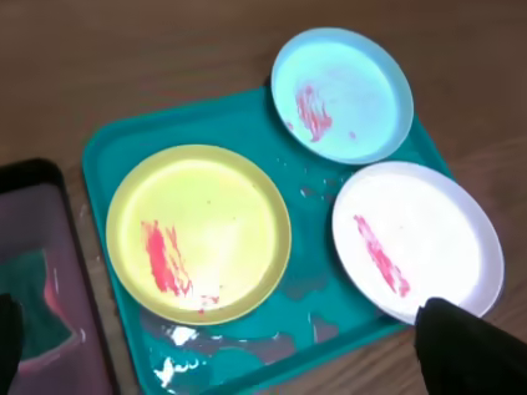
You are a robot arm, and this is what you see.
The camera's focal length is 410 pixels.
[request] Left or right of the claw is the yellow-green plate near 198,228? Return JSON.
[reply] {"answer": "left"}
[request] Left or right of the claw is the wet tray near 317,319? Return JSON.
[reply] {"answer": "right"}
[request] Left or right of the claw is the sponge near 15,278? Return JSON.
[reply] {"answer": "left"}
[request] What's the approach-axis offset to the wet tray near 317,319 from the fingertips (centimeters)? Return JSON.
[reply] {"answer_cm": 23.4}
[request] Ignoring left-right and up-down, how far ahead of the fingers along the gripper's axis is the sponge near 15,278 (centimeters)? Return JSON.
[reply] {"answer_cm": 20.7}
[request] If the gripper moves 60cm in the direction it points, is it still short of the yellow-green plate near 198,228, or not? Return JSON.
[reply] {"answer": false}
